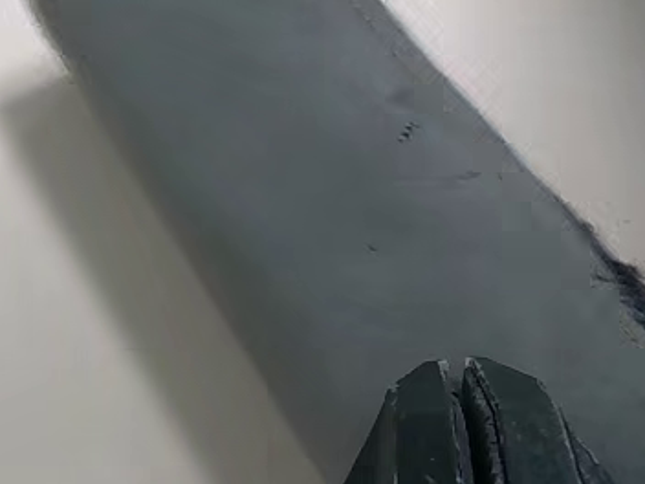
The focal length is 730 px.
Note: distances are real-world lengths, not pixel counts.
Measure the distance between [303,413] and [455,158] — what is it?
4.7 centimetres

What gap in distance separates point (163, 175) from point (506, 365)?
0.221 feet

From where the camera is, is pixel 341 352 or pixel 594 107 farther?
pixel 594 107

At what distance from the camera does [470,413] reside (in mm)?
84

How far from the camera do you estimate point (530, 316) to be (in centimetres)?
10.3

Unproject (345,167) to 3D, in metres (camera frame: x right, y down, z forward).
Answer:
(0.004, -0.012, 0.117)

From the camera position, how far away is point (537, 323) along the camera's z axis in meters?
0.102

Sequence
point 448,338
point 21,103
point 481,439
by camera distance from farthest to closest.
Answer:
point 21,103 > point 448,338 > point 481,439

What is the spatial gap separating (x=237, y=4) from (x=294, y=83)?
1.9 centimetres

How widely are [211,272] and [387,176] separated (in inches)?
1.34

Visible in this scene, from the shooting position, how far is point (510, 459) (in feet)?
0.221

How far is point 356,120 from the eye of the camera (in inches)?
4.74

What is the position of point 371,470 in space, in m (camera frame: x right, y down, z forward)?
(0.005, 0.022, 0.069)

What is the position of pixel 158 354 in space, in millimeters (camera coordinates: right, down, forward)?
(-30, 21, 137)

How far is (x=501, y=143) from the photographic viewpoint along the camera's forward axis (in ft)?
0.388

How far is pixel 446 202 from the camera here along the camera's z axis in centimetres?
11.3

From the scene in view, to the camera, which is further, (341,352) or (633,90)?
(633,90)

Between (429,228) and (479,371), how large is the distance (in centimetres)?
2.8

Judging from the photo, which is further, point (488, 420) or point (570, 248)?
point (570, 248)

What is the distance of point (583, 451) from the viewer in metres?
0.073

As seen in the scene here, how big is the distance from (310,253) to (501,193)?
0.102 feet

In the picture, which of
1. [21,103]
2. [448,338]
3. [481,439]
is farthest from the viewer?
[21,103]

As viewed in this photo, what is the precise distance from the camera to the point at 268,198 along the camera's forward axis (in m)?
0.118
